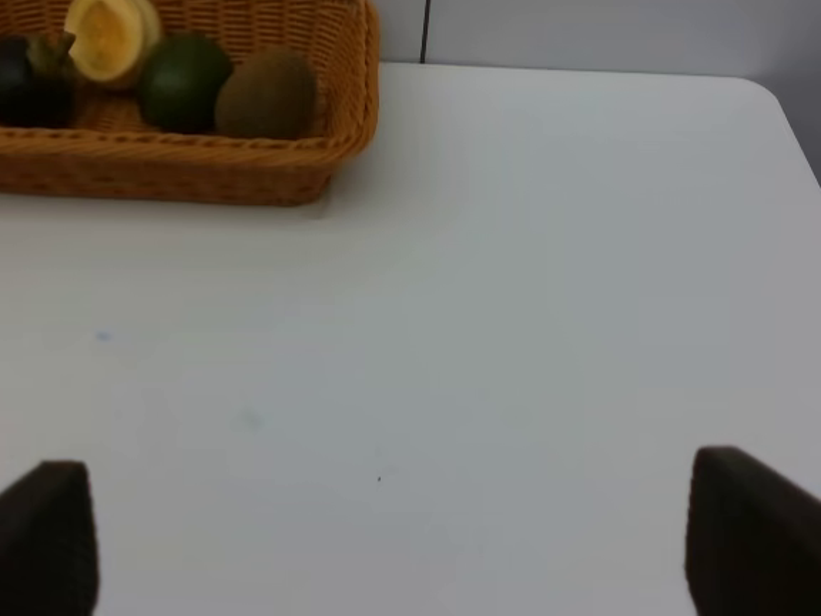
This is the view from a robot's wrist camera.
How much more forward travel do the fingers need to be level with the orange basket at 167,167?
=> 394mm
Do we move right or left to line up with the orange basket at 167,167?
=> Left
